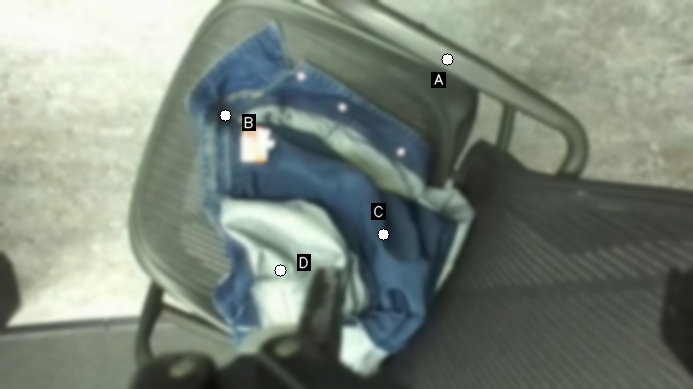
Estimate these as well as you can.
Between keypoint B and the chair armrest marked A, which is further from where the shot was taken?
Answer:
Keypoint B
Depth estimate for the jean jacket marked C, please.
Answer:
0.737 meters
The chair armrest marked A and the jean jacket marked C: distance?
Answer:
0.223 meters
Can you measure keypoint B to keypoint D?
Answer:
0.237 meters
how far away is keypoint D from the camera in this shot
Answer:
0.781 meters
